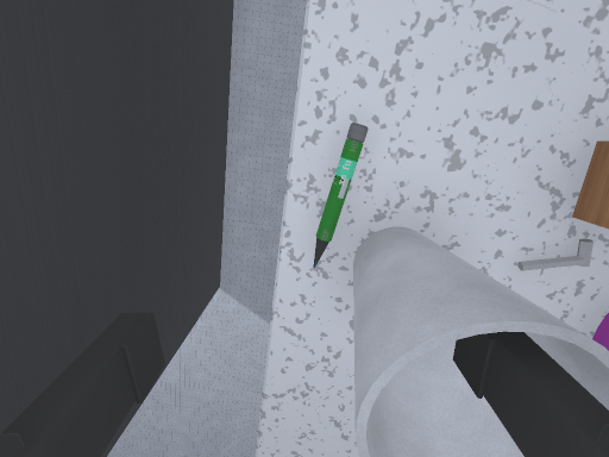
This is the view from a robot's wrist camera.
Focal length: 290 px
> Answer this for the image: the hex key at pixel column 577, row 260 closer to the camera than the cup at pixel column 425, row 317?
nope
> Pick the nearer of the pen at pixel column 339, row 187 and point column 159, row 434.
Closer: the pen at pixel column 339, row 187
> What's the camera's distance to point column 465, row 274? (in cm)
Around 9.9 cm.
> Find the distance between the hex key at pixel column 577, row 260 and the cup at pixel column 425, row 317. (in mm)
Around 158 mm, point to point.
